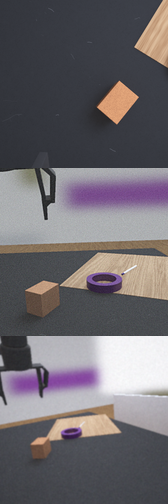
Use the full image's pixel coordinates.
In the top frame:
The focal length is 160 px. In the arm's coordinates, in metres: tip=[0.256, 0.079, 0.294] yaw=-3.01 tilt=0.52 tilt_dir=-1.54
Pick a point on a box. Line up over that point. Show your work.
Box: at (117, 102)
Where the gripper would land: (98, 123)
Offset right in the image ≈ 0.032 m
Offset up in the image ≈ 0.047 m
Image right, in the arm's axes = (cos(yaw), sin(yaw)) = (cos(-3.01), sin(-3.01)) = (-0.991, -0.131)
Image up, in the arm's axes = (-sin(yaw), cos(yaw)) = (0.131, -0.991)
Move = offset right × image right + offset up × image up = 0.032 × (-0.991, -0.131) + 0.047 × (0.131, -0.991) = (-0.026, -0.051) m
Target = tip + move = (0.256, 0.079) + (-0.026, -0.051) = (0.230, 0.028) m
Length of the move = √((-0.026)² + (-0.051)²) = 0.057 m
Already lined up (within 0.02 m)? 0.057 ≥ 0.02, so no
